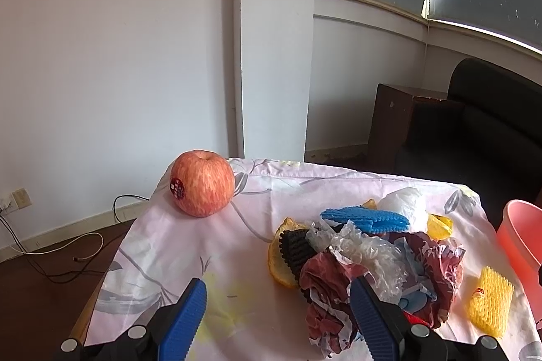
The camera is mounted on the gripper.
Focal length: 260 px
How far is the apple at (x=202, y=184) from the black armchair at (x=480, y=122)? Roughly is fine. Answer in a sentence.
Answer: The 3D distance between the apple at (x=202, y=184) and the black armchair at (x=480, y=122) comes to 125cm.
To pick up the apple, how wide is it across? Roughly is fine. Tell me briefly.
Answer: The real-world width of the apple is close to 8cm.
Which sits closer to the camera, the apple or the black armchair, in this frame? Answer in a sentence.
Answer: Of the black armchair and the apple, the one nearer the lens is the apple.
